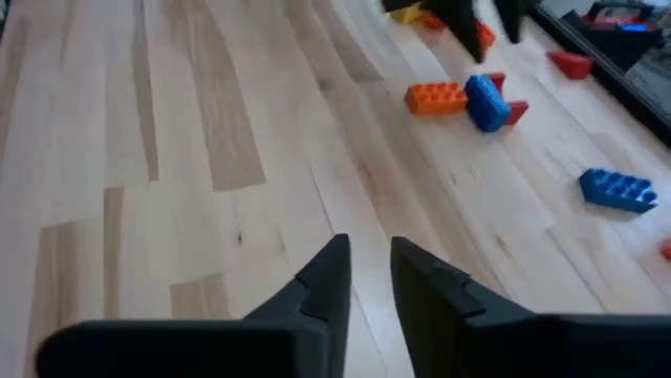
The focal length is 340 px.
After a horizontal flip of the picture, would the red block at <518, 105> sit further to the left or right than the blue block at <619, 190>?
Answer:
right
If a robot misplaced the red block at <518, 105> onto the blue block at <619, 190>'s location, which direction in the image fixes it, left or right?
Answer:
left
